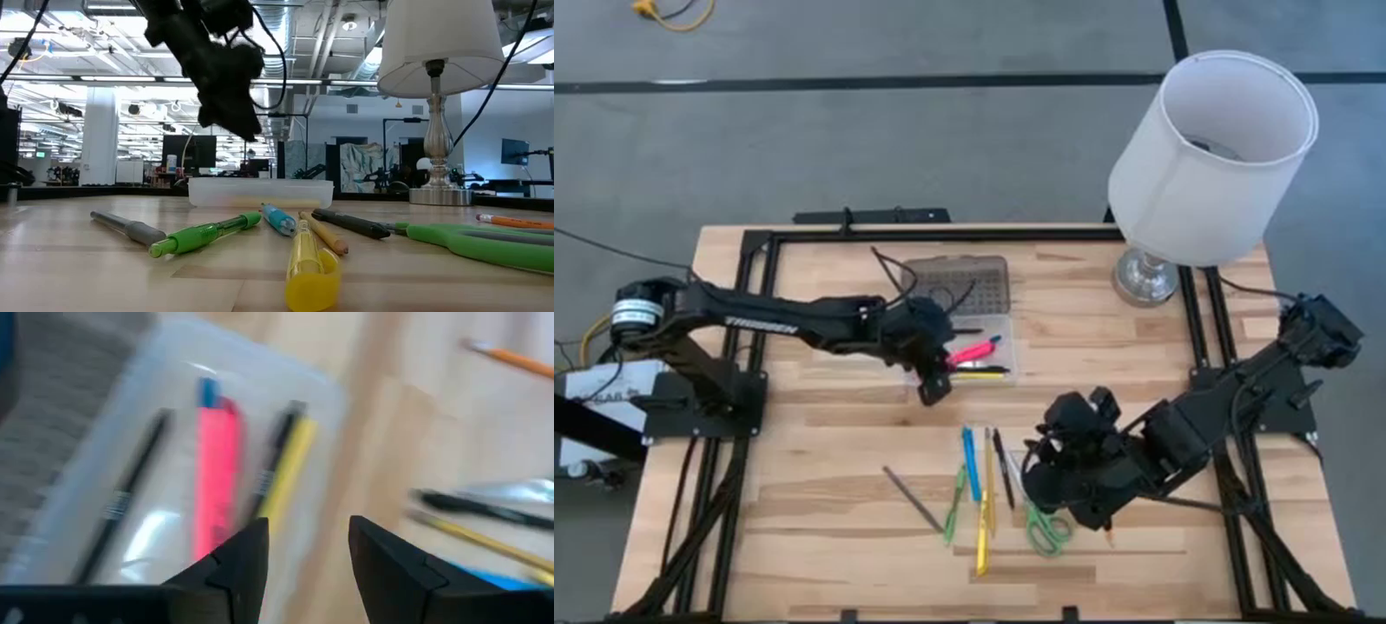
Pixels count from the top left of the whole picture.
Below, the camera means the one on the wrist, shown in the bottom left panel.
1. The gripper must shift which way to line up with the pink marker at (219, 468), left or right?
left
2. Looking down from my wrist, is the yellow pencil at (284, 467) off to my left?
yes
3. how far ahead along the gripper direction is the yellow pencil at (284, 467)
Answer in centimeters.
around 10.0 centimeters
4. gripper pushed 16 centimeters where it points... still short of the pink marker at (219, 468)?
no
